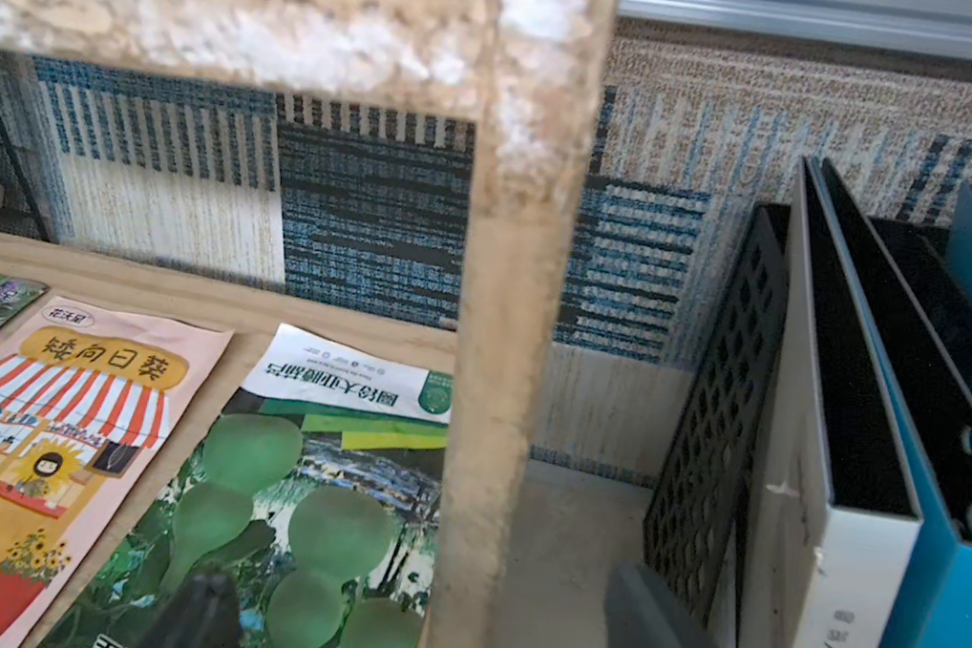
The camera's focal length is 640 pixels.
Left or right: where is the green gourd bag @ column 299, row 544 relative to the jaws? left
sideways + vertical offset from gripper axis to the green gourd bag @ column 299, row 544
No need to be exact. left 5 centimetres, down 12 centimetres
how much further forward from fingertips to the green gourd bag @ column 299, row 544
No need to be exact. 11 centimetres
